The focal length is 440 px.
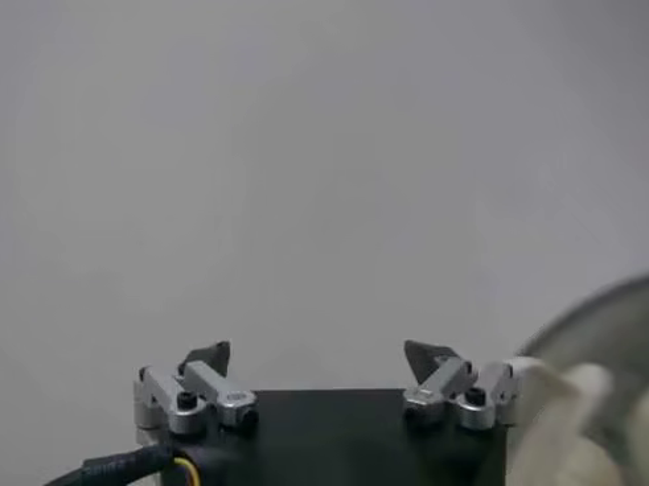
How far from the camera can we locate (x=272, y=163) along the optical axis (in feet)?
1.923

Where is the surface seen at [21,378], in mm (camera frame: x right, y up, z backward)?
(-394, -176, -533)

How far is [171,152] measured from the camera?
0.580 meters

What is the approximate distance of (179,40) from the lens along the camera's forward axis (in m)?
0.596

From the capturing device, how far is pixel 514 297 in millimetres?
575

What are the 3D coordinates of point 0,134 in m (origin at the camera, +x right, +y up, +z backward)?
(-0.444, 0.149, -0.562)

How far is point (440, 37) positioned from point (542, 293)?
372 millimetres

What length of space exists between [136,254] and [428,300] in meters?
0.389

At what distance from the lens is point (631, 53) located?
2.069 feet

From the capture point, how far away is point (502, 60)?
61.6 cm

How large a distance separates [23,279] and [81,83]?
27.9 cm

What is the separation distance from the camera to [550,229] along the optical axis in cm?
59.0

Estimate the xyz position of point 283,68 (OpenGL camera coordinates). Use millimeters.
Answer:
(-58, 242, -599)

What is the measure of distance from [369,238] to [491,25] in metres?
0.346

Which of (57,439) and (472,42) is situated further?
(472,42)

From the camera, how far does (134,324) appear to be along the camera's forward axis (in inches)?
21.68

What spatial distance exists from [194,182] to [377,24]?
336mm

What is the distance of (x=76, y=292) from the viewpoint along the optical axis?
551 millimetres

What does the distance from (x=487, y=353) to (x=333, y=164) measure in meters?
0.314
